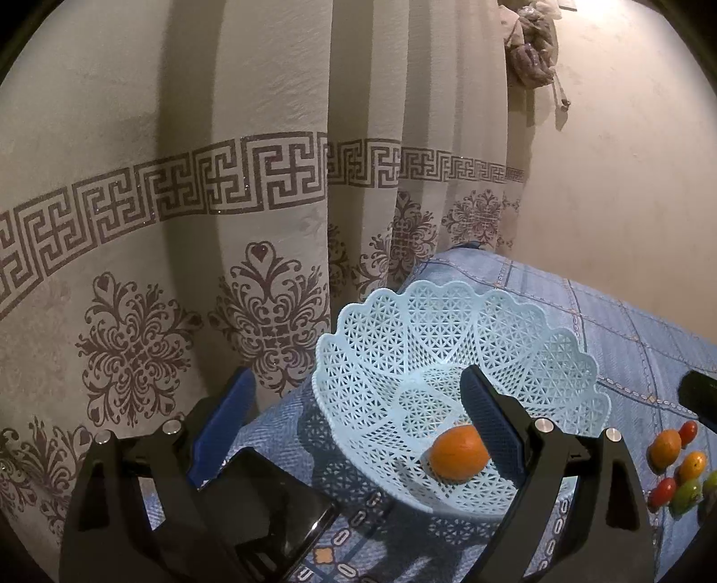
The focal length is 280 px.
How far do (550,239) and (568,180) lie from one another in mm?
259

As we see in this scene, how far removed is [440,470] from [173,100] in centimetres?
30.5

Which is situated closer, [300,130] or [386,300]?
[300,130]

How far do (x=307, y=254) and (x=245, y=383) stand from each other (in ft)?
0.373

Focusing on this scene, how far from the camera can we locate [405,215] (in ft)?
1.362

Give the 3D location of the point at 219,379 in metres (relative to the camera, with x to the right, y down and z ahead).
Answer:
(-0.141, 0.089, 0.247)

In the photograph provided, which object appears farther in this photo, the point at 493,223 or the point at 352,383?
the point at 493,223

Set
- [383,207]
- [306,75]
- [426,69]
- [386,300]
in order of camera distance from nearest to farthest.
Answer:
[306,75] < [386,300] < [383,207] < [426,69]

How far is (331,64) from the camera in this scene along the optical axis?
213mm

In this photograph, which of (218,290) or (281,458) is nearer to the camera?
(281,458)

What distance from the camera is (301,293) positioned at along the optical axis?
203 mm

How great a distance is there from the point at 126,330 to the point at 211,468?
0.167 m

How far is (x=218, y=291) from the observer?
20.4 cm

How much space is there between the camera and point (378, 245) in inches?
11.16

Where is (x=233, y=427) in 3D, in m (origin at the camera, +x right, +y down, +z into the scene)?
(-0.046, 0.049, 0.085)

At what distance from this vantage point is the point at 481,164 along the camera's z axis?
571 mm

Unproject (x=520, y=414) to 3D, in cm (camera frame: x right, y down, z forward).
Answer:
(5.5, 4.1, 7.5)

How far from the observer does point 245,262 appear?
17.8 centimetres

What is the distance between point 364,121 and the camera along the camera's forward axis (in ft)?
0.755

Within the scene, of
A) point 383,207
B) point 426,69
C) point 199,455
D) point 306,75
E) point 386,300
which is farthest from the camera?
point 426,69

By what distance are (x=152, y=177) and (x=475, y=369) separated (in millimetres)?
241

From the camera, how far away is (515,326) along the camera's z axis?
0.763 feet

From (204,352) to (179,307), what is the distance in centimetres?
5.2
